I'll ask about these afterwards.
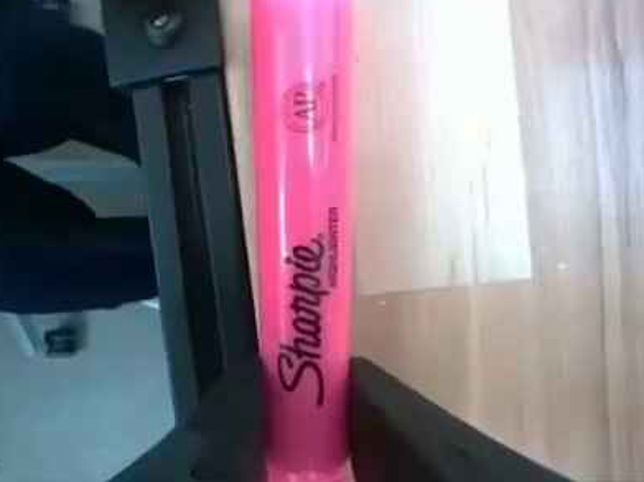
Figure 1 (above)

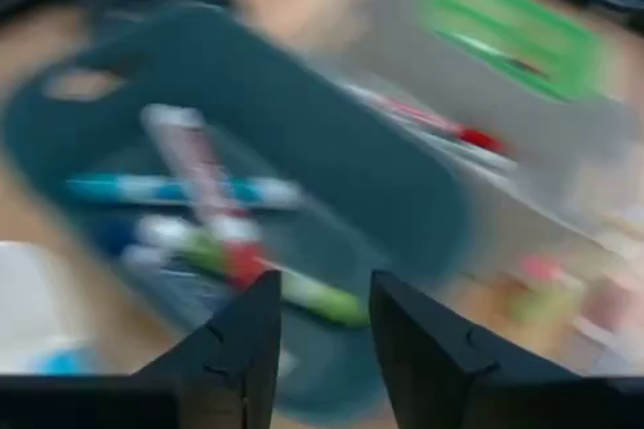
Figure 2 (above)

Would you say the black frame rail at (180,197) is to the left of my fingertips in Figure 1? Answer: Yep
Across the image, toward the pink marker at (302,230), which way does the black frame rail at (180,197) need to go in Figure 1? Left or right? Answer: Right
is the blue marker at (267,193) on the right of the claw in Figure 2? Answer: Nope
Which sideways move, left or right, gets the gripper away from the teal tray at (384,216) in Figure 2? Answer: Left
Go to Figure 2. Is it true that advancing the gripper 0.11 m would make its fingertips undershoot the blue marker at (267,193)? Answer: Yep
